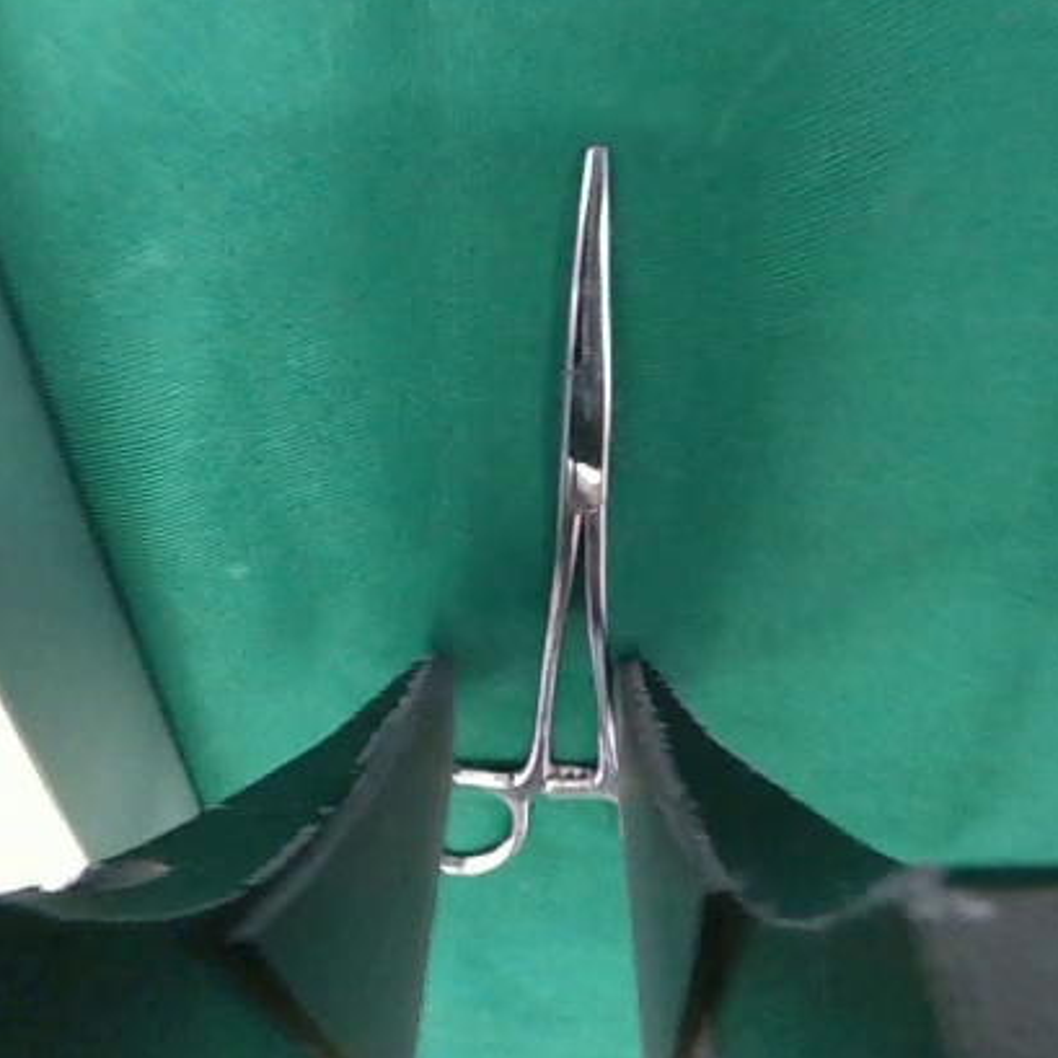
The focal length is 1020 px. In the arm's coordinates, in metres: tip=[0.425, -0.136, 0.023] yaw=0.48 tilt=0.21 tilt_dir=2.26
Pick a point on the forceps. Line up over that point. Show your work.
Forceps: pixel (578, 508)
Going straight down, the gripper lands at: (537, 670)
Gap right in the image ≈ 0.006 m
Gap up in the image ≈ 0.031 m
Image right, in the arm's axes = (cos(yaw), sin(yaw)) = (cos(0.48), sin(0.48)) = (0.887, 0.462)
Image up, in the arm's axes = (-sin(yaw), cos(yaw)) = (-0.462, 0.887)
Move = gap right × image right + gap up × image up = 0.006 × (0.887, 0.462) + 0.031 × (-0.462, 0.887) = (-0.009, 0.030) m
Target = tip + move = (0.425, -0.136) + (-0.009, 0.030) = (0.416, -0.106) m
Distance to move = √((-0.009)² + 0.030²) = 0.031 m
Already lined up (within 0.02 m)? 0.031 ≥ 0.02, so no
